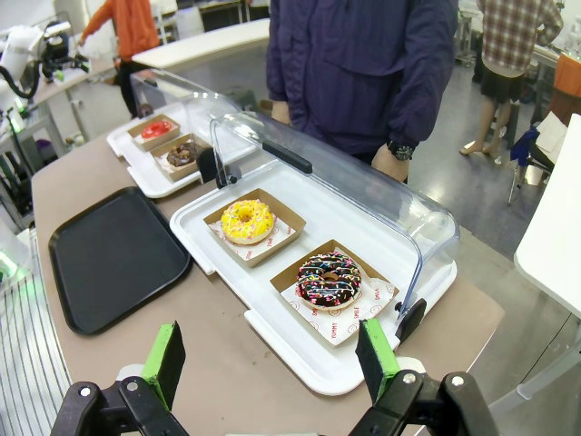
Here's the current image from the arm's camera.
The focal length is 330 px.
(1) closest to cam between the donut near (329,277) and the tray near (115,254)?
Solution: the donut
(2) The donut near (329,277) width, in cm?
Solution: approx. 8.9cm
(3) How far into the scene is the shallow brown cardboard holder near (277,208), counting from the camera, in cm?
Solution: approx. 60.5cm
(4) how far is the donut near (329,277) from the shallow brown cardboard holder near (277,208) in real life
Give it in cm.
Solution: approx. 19.7cm
